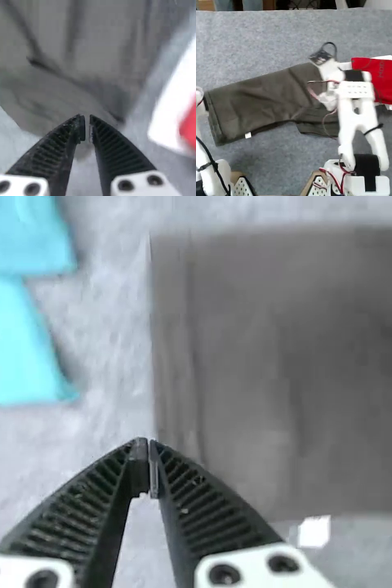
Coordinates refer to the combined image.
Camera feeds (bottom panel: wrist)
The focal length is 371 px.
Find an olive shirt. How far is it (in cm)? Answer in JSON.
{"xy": [294, 359], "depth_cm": 20.4}
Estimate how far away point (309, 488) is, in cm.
21.5
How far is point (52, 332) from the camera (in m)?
0.205
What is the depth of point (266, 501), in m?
0.216
